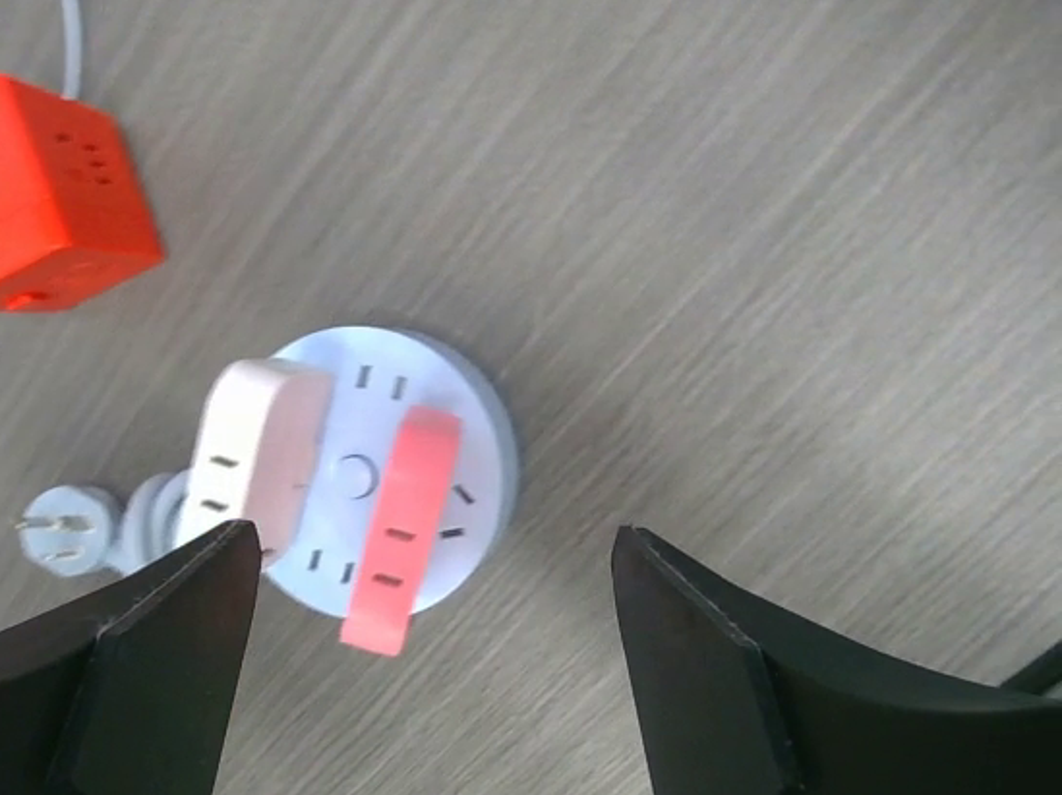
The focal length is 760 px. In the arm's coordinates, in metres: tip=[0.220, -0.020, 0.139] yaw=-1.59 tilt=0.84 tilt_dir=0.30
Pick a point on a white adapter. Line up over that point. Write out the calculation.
White adapter: at (256, 455)
Spot straight below the gripper: (555, 476)
Error right in the picture ≈ -0.063 m
Error up in the picture ≈ 0.013 m
Picture right, in the arm's axes = (cos(yaw), sin(yaw)) = (cos(-1.59), sin(-1.59)) = (-0.019, -1.000)
Picture up, in the arm's axes = (-sin(yaw), cos(yaw)) = (1.000, -0.019)
Move = error right * picture right + error up * picture up = -0.063 * (-0.019, -1.000) + 0.013 * (1.000, -0.019) = (0.014, 0.063) m
Goal = tip + move = (0.220, -0.020) + (0.014, 0.063) = (0.234, 0.043) m
Length of the move = sqrt(0.014^2 + 0.063^2) = 0.065 m
Lined up before moving (within 0.02 m)? 0.065 >= 0.02, so no
